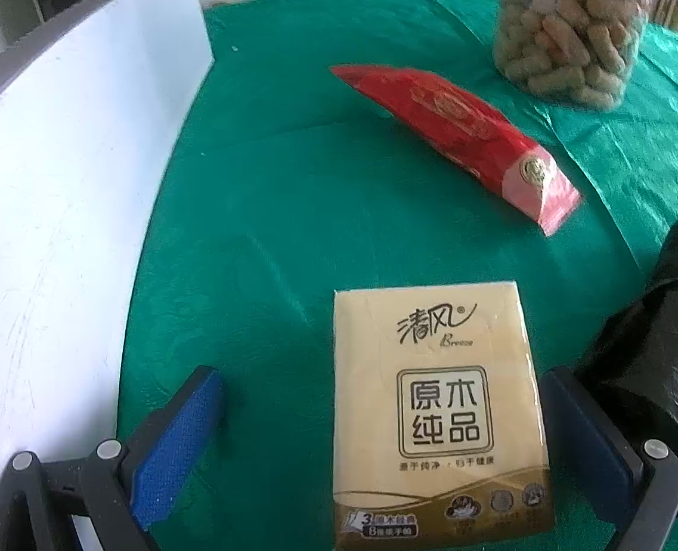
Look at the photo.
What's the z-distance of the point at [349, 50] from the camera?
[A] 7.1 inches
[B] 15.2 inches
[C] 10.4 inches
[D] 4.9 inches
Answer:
C
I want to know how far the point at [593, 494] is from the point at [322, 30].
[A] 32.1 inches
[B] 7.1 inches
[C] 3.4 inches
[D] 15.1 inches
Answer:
D
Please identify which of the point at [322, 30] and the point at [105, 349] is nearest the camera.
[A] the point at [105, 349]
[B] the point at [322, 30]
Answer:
A
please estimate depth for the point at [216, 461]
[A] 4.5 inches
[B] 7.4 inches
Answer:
A
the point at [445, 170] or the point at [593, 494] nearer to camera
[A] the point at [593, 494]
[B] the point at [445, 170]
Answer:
A
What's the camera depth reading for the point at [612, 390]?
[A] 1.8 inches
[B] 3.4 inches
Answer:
B
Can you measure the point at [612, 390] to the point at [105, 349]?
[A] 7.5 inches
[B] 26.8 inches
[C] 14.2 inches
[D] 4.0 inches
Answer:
A
